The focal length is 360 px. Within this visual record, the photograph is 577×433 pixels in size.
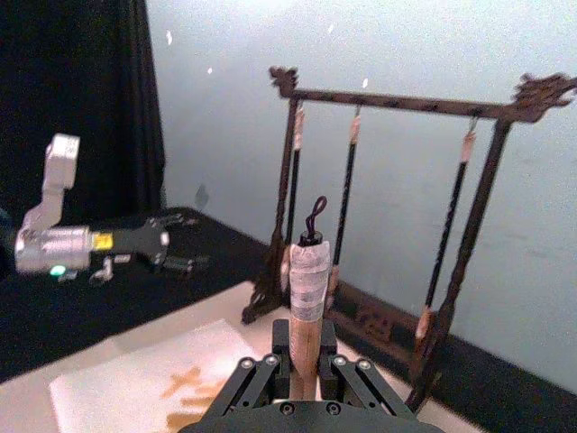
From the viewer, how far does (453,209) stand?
339 mm

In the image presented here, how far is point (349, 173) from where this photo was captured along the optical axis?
0.413 metres

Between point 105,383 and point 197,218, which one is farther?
point 197,218

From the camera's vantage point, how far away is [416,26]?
500mm

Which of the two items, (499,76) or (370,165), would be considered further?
(370,165)

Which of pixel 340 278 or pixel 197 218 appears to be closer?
pixel 340 278

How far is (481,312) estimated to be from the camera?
1.709 ft

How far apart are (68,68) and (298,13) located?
0.623 meters

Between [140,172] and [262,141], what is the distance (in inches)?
18.76

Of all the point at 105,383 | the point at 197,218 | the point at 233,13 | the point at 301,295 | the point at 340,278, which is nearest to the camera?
the point at 301,295

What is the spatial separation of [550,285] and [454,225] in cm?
13.7

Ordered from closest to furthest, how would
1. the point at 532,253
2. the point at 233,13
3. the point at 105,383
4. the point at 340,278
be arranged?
the point at 105,383
the point at 532,253
the point at 340,278
the point at 233,13

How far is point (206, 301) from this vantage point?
0.591m

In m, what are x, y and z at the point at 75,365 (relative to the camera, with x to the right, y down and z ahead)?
(-0.265, 0.187, 0.441)

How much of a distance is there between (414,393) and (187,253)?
20.59 inches

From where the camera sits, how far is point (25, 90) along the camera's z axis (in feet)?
2.734

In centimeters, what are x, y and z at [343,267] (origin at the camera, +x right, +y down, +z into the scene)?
(10.9, 9.8, 68.6)

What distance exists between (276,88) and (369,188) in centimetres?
28.0

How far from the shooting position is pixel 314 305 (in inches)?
5.01

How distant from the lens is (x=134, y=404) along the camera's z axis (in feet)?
1.291

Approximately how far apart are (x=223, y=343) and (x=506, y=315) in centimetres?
40.1

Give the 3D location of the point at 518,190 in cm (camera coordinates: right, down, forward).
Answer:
(30.1, -3.4, 45.6)

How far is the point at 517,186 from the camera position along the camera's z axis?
1.497ft
